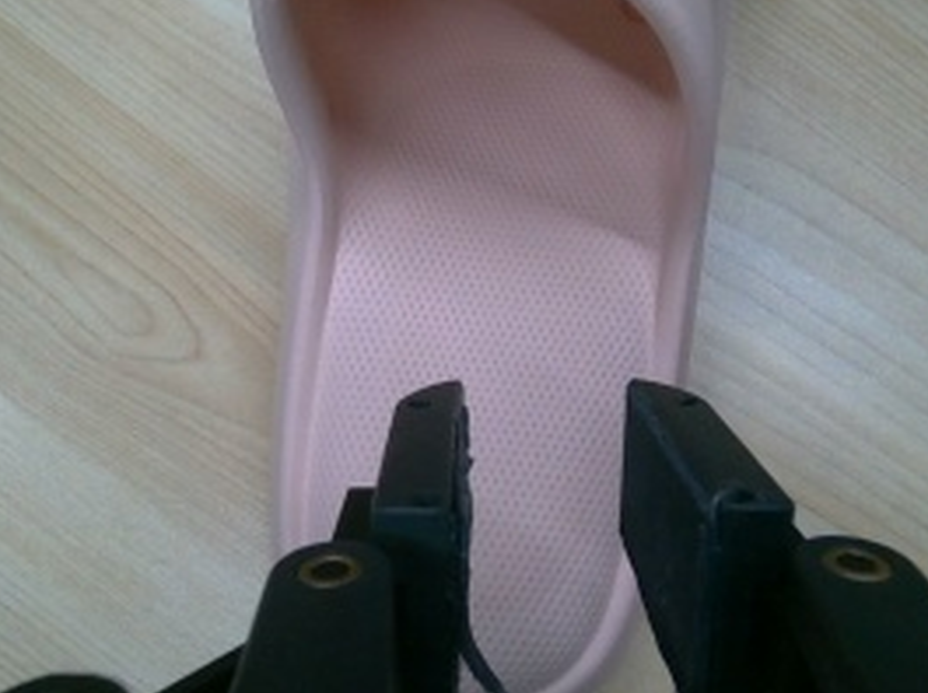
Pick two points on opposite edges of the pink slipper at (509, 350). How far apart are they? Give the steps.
Actual span ≈ 8.5 cm
Opposite edges: (285, 350), (684, 350)
Apparent span = 684 − 285 = 399 px
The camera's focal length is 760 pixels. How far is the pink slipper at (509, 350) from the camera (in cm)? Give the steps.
Depth = focal length × actual span ÷ apparent span = 760 × 8.5 ÷ 399 = 16.2 cm
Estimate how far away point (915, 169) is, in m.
0.201
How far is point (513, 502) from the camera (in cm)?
15.9
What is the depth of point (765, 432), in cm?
19.3
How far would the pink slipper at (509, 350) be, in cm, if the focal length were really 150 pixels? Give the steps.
Depth = focal length × actual span ÷ apparent span = 150 × 8.5 ÷ 399 = 3.2 cm
